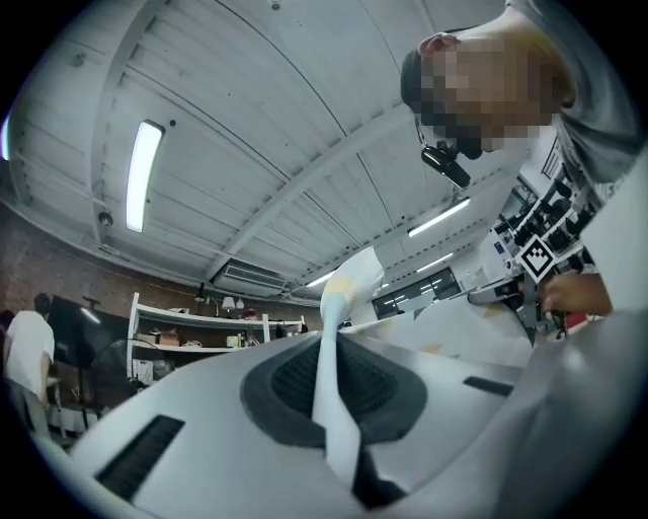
camera range to point column 361, row 233 (feet) = 9.2
foreground pick, point column 359, row 222 vs point column 210, row 225 = point column 210, row 225
depth of point column 422, row 275 (feet) = 18.1
point column 390, row 194 camera depth (feet) = 6.8
sensor-to-point column 355, row 204 distance (feet) = 7.0
estimated depth of point column 212, row 241 (feet) = 6.6
